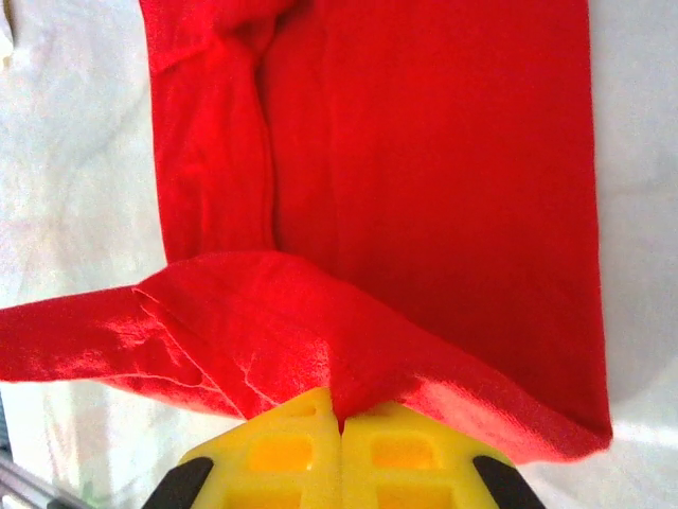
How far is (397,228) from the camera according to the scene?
19.4cm

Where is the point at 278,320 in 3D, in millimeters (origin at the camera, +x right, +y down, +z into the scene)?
(-19, 22, 144)

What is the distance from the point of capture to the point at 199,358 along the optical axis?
0.506ft

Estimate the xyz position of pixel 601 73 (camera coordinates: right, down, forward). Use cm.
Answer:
(9.5, -6.5, 14.7)

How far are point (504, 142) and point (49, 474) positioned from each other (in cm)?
62.1

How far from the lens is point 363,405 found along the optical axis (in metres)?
0.081

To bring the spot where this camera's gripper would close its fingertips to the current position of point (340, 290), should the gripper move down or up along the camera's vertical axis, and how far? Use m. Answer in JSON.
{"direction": "up", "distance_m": 0.023}

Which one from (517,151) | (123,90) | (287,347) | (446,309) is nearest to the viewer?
(287,347)

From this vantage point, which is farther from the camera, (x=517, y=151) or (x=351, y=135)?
(x=351, y=135)

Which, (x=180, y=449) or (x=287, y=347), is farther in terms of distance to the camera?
(x=180, y=449)

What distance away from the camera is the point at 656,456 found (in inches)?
5.98

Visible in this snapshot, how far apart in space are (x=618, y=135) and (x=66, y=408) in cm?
53.9

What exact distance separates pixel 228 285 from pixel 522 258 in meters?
0.117

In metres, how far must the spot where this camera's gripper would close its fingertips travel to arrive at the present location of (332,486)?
0.036

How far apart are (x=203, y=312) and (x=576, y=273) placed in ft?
0.465

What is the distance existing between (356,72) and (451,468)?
18.0cm

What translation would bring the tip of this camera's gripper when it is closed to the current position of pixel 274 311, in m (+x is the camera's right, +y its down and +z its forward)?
(-0.022, -0.016, 0.053)

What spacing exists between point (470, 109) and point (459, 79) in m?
0.014

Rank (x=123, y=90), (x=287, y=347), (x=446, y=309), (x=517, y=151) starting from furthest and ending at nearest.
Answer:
1. (x=123, y=90)
2. (x=446, y=309)
3. (x=517, y=151)
4. (x=287, y=347)

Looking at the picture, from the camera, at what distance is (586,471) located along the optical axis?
0.166 metres

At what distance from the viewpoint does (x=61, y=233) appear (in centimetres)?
40.2

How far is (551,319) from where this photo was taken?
0.534ft

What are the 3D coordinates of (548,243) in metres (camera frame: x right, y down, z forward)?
(0.083, -0.005, 0.161)

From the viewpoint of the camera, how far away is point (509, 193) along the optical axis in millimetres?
166

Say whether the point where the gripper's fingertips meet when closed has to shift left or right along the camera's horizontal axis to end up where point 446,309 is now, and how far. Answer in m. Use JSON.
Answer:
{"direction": "right", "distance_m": 0.048}

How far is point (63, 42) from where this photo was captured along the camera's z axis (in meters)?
0.355

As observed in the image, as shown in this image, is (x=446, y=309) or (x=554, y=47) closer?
(x=554, y=47)
